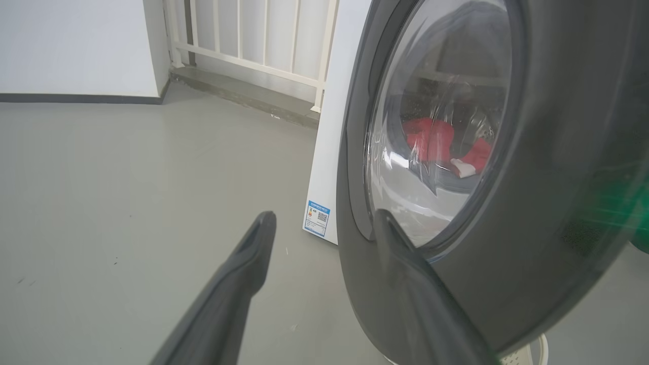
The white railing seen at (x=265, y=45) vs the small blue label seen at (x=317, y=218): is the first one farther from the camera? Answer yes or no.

Yes.

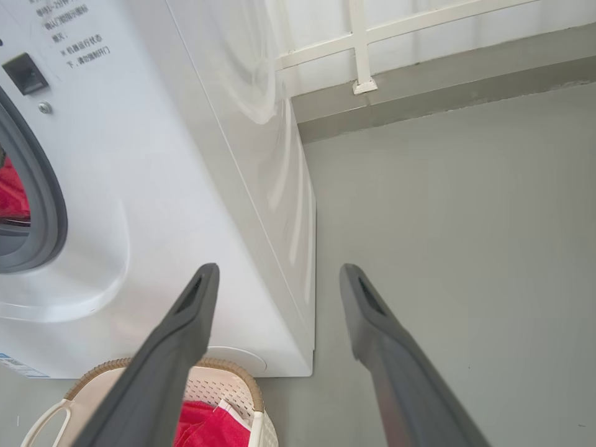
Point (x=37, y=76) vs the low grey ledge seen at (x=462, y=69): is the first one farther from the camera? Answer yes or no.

No.

